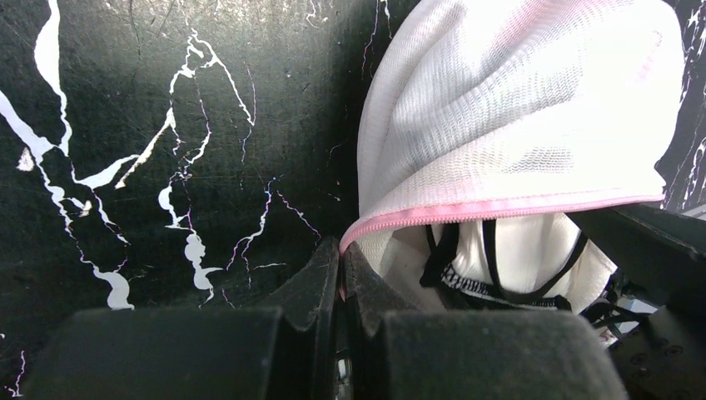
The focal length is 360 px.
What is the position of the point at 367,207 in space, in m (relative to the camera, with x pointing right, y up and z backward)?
(0.008, -0.001, -0.143)

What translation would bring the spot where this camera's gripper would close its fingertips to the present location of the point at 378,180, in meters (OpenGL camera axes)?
(0.015, 0.027, 0.010)

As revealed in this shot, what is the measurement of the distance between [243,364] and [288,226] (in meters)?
0.149

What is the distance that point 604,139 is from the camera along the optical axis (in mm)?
116

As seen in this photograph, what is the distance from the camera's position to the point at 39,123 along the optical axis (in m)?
0.119

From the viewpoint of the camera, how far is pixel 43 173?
12.4cm

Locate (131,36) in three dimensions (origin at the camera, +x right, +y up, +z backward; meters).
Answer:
(-0.075, 0.059, -0.125)

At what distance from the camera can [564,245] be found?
6.89 inches

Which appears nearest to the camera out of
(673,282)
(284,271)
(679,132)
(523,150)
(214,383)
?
(214,383)

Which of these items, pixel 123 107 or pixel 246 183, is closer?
pixel 123 107

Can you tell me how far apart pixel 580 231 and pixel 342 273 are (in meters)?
0.131

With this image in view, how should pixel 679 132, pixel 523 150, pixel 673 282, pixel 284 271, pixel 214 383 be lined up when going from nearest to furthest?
pixel 214 383, pixel 523 150, pixel 673 282, pixel 284 271, pixel 679 132

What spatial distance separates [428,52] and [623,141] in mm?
73

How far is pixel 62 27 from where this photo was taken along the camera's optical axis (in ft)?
0.377

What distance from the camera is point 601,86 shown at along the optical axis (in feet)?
0.380

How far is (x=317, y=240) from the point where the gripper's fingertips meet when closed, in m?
0.043

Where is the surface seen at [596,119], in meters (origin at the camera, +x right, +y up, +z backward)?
(0.081, 0.027, -0.115)

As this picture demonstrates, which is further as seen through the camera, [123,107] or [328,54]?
[328,54]

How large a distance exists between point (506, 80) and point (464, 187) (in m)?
0.038

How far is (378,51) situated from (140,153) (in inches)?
4.55

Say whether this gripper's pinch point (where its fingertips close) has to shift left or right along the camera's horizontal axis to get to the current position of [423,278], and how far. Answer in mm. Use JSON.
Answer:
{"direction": "right", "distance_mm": 35}

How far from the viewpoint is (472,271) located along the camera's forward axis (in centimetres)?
14.7

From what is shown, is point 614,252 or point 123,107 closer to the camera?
point 123,107

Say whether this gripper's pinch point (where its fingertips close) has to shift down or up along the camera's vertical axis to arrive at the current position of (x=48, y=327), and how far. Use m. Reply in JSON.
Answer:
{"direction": "down", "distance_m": 0.031}

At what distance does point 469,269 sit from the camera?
0.481ft

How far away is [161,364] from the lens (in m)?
0.031

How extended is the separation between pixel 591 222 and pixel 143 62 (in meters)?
0.189
